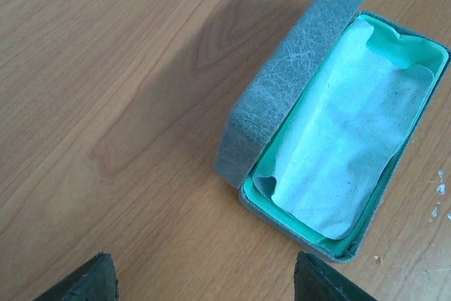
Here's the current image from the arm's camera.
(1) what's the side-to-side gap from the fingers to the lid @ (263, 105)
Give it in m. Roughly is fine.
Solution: right: 0.02
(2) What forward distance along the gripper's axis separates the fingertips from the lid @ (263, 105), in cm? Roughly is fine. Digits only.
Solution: 3
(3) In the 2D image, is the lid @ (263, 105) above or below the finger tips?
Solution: above
